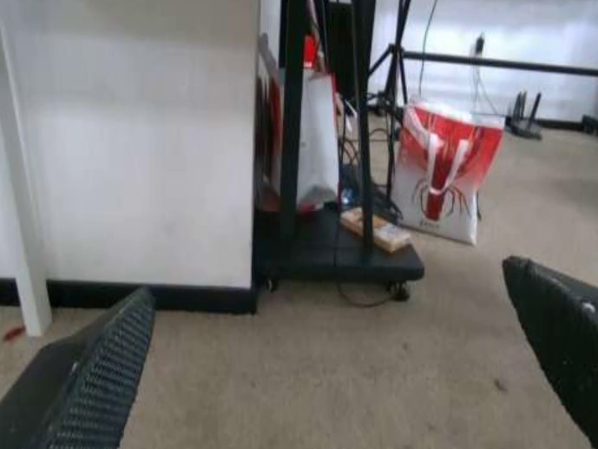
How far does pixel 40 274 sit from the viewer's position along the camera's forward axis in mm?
818

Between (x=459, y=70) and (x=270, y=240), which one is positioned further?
(x=459, y=70)

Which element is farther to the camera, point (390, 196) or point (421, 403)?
point (390, 196)

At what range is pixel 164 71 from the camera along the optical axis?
784 millimetres

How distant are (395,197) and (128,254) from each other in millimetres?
855

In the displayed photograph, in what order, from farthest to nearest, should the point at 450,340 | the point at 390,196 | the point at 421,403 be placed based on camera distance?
1. the point at 390,196
2. the point at 450,340
3. the point at 421,403

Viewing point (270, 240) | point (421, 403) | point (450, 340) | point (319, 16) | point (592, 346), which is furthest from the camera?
point (319, 16)

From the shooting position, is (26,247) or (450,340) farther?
(450,340)

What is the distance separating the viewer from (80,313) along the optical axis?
88.9 cm

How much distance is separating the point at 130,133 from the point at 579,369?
32.81 inches

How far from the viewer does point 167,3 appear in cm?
75.2

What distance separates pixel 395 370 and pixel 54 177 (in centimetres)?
73.5

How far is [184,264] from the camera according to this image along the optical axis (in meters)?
0.900

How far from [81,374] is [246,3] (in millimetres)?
757

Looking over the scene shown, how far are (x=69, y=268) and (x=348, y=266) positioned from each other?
2.022 ft

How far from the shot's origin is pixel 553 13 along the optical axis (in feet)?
9.306

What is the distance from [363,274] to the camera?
100.7 cm

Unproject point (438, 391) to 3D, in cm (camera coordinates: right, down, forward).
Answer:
(26.6, 24.0, 79.9)

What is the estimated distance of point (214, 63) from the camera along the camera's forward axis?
31.05 inches

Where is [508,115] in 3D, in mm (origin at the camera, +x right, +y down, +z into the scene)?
(1456, -568, 2984)

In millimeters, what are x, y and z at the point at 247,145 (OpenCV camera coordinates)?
(-101, -115, 838)

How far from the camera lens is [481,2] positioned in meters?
2.782

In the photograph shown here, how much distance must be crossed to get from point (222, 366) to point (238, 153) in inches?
12.35
